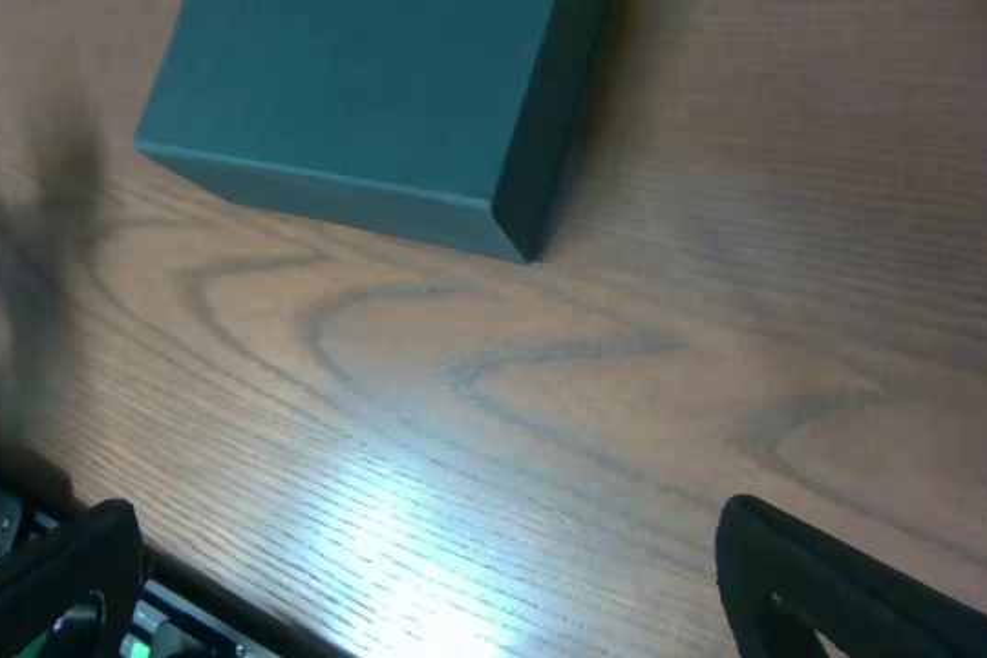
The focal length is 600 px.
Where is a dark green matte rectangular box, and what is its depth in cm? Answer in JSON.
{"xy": [371, 116], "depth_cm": 24.8}
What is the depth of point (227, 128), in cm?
27.7
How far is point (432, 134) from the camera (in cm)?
23.7
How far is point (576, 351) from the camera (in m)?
0.287
